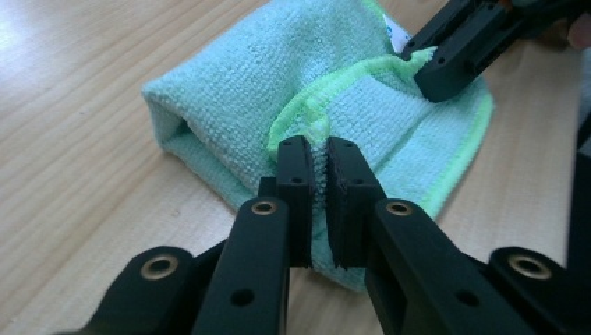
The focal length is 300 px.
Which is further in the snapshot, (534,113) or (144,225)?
(534,113)

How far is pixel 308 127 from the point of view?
0.348 ft

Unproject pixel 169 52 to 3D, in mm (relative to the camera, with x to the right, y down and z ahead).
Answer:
(-69, -63, 164)

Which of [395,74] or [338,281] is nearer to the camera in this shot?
[338,281]

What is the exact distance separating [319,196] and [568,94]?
0.163 metres

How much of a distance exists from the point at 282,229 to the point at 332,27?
0.311ft

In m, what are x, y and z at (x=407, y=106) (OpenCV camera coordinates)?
(0.047, -0.026, 0.128)

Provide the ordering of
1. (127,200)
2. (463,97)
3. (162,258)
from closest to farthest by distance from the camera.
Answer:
(162,258) → (127,200) → (463,97)

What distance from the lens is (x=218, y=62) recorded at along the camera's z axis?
9.8cm

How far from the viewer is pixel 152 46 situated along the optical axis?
166 mm

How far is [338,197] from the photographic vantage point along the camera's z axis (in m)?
0.085

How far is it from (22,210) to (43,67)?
82 mm

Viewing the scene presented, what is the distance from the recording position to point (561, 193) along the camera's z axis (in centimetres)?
13.1

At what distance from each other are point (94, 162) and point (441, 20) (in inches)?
6.24

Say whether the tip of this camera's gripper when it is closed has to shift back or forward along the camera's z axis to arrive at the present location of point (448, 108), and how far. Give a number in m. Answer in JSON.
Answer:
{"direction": "forward", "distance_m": 0.032}

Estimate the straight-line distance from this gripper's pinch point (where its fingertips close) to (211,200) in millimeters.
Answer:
41

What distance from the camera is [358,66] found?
12.9cm

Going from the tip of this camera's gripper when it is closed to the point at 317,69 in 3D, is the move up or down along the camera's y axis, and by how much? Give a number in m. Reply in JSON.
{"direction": "up", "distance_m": 0.035}

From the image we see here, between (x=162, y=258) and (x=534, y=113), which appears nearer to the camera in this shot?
(x=162, y=258)

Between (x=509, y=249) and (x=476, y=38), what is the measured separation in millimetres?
97

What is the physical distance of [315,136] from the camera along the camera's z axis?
0.343 ft

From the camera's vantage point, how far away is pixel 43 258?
10.5 cm

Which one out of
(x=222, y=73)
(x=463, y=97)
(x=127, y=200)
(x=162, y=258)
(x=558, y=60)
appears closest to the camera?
(x=162, y=258)

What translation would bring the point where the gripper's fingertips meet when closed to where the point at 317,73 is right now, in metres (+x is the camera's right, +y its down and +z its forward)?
(0.004, -0.033, 0.013)

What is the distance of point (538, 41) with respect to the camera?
18.9 centimetres

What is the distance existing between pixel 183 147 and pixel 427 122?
0.340ft

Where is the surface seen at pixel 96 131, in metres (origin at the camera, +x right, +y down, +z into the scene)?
(-0.089, -0.016, 0.134)
